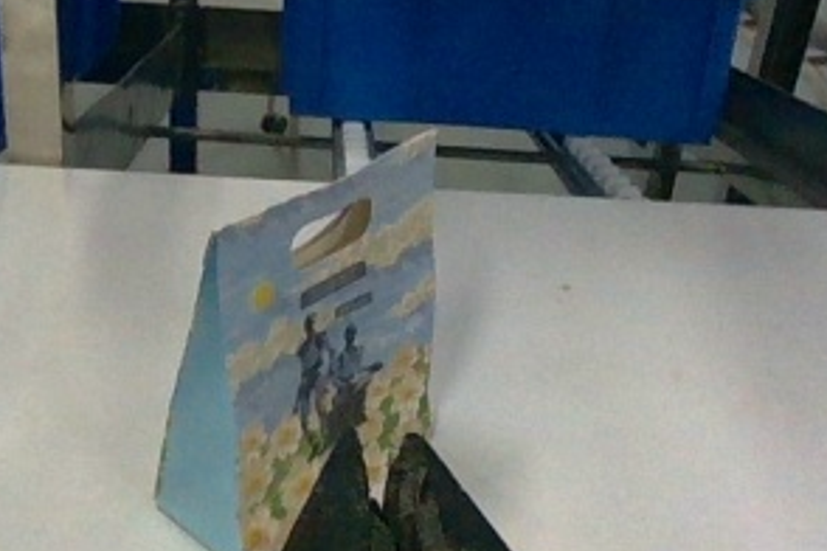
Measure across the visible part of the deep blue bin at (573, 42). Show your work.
True size: about 42.5 cm
Opposite edges: (286, 22), (729, 53)
Apparent size = sqrt((729 - 286)^2 + (53 - 22)^2) = 444 px
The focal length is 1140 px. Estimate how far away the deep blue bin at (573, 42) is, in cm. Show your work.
Depth = focal length * true size / apparent size = 1140 * 42.5 / 444 = 109.1 cm
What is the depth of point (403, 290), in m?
0.48
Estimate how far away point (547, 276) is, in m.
0.66
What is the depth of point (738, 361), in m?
0.60
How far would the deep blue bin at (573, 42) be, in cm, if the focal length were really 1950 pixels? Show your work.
Depth = focal length * true size / apparent size = 1950 * 42.5 / 444 = 186.7 cm
